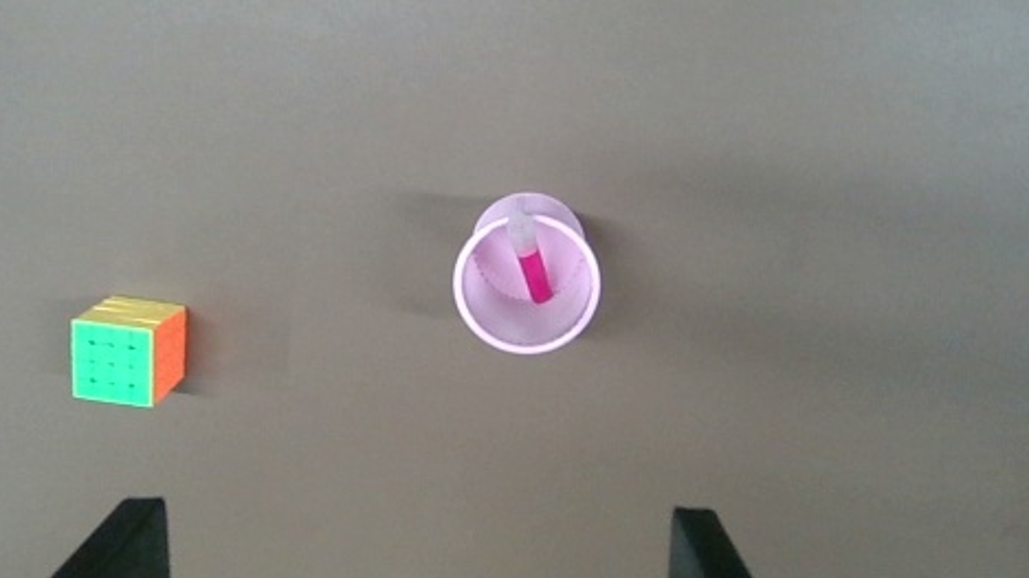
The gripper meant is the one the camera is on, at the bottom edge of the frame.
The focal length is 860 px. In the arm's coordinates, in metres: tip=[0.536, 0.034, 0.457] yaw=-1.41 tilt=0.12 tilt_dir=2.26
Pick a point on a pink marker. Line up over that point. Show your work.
Pink marker: pixel (522, 227)
Where the gripper would land: (517, 250)
Gap right in the picture ≈ 0.003 m
Gap up in the picture ≈ 0.015 m
Picture right, in the arm's axes = (cos(yaw), sin(yaw)) = (cos(-1.41), sin(-1.41)) = (0.160, -0.987)
Picture up, in the arm's axes = (-sin(yaw), cos(yaw)) = (0.987, 0.160)
Move = gap right * picture right + gap up * picture up = 0.003 * (0.160, -0.987) + 0.015 * (0.987, 0.160) = (0.015, -0.001) m
Goal = tip + move = (0.536, 0.034) + (0.015, -0.001) = (0.551, 0.033) m
Length of the move = sqrt(0.015^2 + (-0.001)^2) = 0.015 m
Lined up to begin with (within 0.02 m)? 0.015 < 0.02, so yes
